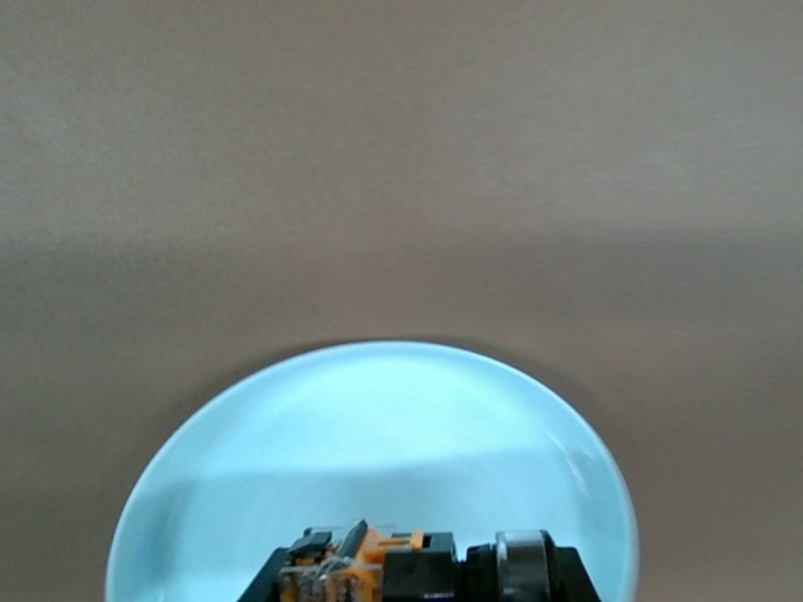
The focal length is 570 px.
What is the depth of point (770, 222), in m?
0.213
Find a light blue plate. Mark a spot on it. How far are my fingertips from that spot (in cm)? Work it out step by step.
Where the fingertips would meet: pixel (428, 569), depth ≈ 16.4 cm
Light blue plate: pixel (411, 436), depth ≈ 20.4 cm
Forward = object depth - fingertip depth = 20.4 - 16.4 = 4.0 cm
Right of the fingertips ≈ -0.8 cm
Down from the fingertips ≈ -3.3 cm
Total distance = √(forward² + right² + down²) = √(4.0² + (-0.8)² + (-3.3)²) = 5.2 cm
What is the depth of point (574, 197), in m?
0.198
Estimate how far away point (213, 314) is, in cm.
18.5
